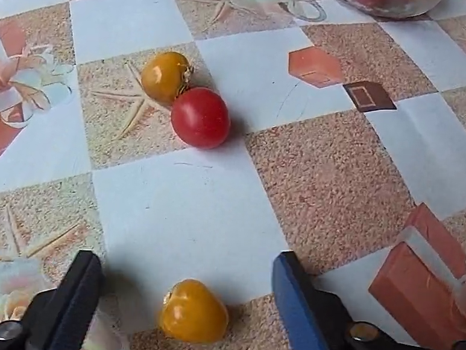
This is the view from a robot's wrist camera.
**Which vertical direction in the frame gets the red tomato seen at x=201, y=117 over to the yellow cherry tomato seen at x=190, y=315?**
Down.

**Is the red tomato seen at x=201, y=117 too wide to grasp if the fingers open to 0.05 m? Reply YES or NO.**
NO.

